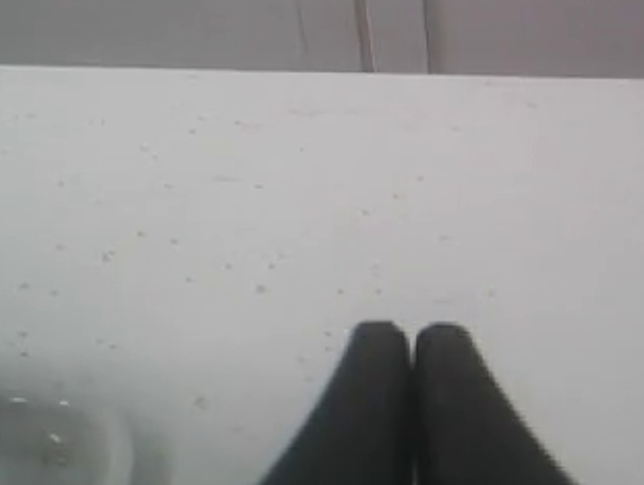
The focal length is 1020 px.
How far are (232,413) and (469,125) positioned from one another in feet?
0.53

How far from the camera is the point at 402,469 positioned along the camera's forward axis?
89mm

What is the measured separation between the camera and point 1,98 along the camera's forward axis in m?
0.48

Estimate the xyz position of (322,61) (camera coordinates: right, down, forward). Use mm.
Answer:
(-1, -172, 963)

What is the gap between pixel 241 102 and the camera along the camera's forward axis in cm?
45.5

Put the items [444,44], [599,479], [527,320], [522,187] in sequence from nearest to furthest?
[599,479] → [527,320] → [522,187] → [444,44]

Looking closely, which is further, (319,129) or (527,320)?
(319,129)

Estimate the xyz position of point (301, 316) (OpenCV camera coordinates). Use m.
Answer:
(-0.007, 0.025, 0.360)

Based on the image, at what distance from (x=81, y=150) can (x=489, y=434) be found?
0.38 meters

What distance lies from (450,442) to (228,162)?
0.34m

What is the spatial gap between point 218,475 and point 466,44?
67.2cm

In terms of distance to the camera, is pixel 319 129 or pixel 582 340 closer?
pixel 582 340

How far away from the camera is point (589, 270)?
357 millimetres

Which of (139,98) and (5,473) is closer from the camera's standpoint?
(5,473)

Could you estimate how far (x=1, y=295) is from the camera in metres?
0.39

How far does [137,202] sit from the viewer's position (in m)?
0.41

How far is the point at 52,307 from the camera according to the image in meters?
0.38

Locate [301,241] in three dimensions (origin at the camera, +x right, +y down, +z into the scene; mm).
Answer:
(-8, -1, 387)

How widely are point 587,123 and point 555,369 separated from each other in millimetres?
129

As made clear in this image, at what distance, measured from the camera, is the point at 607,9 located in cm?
86.7

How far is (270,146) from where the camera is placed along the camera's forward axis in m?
0.43

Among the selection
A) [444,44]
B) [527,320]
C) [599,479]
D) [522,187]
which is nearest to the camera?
[599,479]

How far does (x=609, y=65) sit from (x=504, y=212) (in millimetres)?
575
